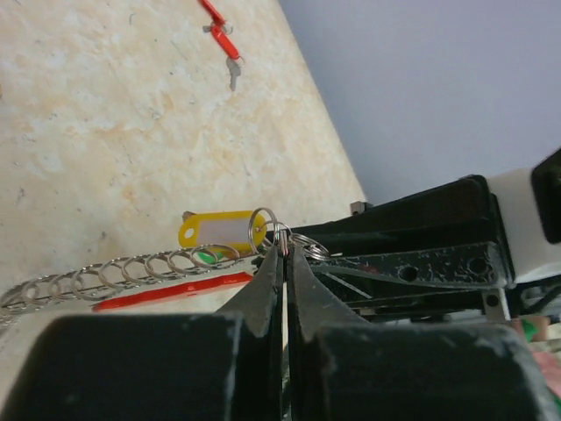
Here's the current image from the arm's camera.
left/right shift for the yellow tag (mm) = 31 to the left
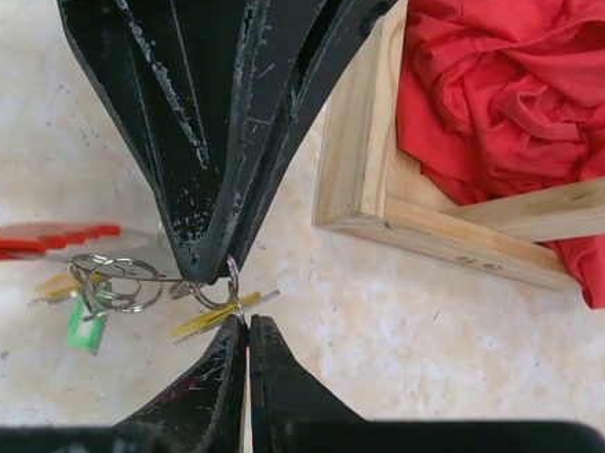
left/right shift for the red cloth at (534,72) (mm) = 171 to the right
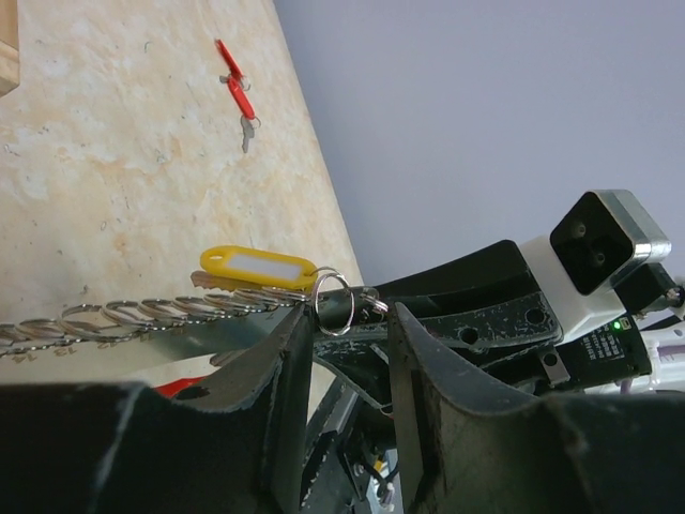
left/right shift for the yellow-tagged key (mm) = 42 to the left
